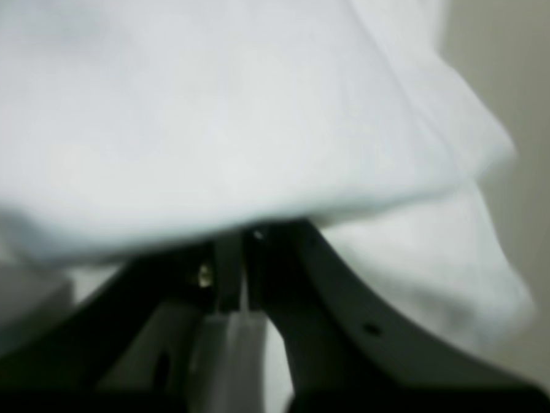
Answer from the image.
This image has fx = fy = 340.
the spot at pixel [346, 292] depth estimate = 0.068 m
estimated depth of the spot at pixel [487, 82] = 0.212 m
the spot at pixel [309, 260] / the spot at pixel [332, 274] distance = 0.006 m
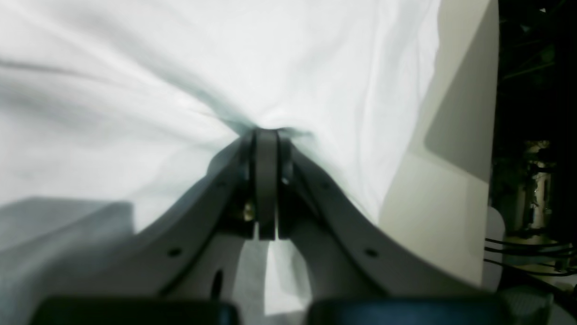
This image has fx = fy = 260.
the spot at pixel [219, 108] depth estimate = 0.119 m
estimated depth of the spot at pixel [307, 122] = 0.152 m
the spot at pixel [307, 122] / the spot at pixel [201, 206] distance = 0.091 m
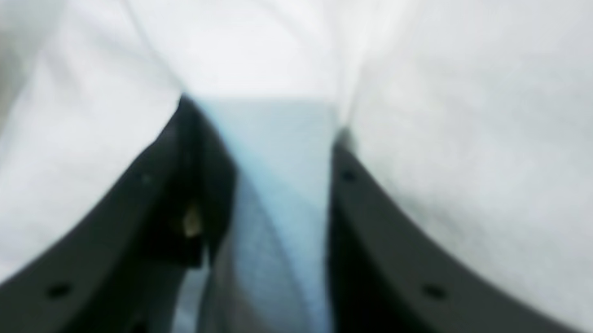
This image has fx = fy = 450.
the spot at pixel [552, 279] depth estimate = 0.121 m
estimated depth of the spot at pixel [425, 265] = 0.068 m
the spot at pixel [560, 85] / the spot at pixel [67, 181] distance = 0.138 m
